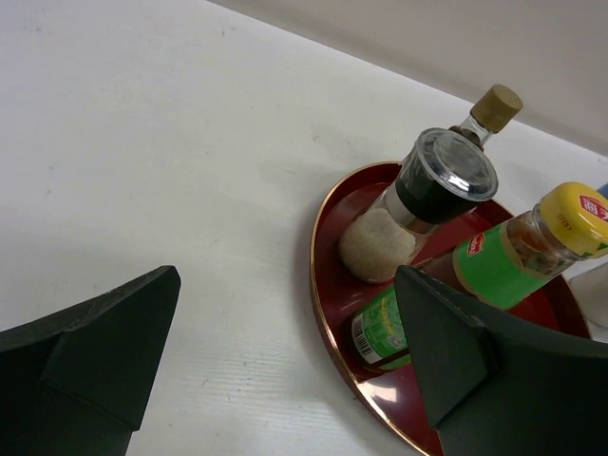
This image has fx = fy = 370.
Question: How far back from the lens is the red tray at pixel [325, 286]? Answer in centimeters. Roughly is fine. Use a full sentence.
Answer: Along the camera's viewing axis, the red tray at pixel [325, 286] is 31 centimeters out.

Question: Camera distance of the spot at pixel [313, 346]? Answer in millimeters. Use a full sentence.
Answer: Seen from the camera, the spot at pixel [313, 346] lies at a depth of 286 millimeters.

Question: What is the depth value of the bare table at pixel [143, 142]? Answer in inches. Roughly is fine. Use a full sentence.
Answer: Along the camera's viewing axis, the bare table at pixel [143, 142] is 13 inches out.

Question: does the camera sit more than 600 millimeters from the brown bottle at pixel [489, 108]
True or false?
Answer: false

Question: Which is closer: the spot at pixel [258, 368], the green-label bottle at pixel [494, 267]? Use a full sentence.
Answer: For the spot at pixel [258, 368] versus the green-label bottle at pixel [494, 267], closer to the camera is the green-label bottle at pixel [494, 267].

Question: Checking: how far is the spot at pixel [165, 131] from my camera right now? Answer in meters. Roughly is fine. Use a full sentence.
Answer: The distance between the lens and the spot at pixel [165, 131] is 0.35 meters.

